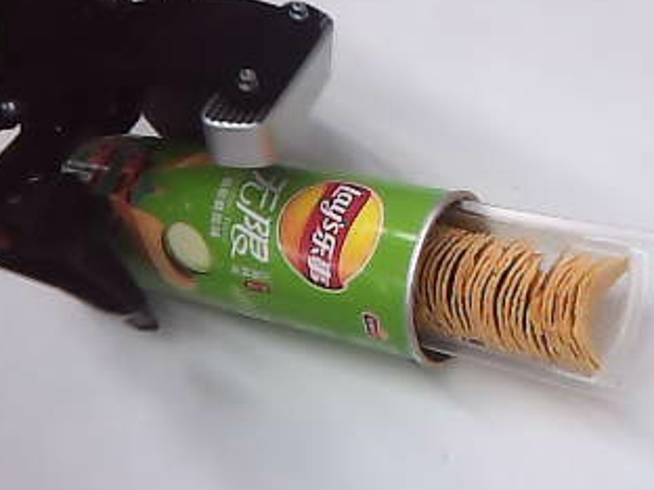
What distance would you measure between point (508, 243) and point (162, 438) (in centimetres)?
17.8

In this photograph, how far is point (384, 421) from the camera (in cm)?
38.7

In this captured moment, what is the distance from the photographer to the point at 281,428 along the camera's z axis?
1.326ft

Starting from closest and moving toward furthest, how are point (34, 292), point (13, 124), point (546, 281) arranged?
point (546, 281) < point (13, 124) < point (34, 292)

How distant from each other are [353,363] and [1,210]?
147 millimetres

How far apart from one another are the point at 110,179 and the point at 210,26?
0.311 ft

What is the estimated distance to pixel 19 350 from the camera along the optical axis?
1.580ft

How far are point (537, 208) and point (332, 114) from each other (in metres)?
0.13

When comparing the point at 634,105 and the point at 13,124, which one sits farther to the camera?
the point at 634,105

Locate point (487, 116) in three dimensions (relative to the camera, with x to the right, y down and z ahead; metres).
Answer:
(0.076, -0.062, 0.451)

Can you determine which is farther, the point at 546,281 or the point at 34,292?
the point at 34,292

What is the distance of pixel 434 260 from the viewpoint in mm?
346

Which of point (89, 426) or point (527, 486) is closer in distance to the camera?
point (527, 486)

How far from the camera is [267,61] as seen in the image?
1.131 feet

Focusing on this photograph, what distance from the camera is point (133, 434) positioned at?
431mm

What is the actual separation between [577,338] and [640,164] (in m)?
0.12

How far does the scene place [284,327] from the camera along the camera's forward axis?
0.43m

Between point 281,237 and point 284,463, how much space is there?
0.10 metres

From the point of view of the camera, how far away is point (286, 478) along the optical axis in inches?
15.39

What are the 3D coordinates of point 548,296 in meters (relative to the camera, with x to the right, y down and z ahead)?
(0.077, 0.018, 0.327)

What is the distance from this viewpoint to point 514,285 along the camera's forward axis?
13.12 inches

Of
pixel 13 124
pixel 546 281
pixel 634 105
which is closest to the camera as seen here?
pixel 546 281

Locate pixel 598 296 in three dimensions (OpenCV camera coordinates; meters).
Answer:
(0.095, 0.018, 0.326)
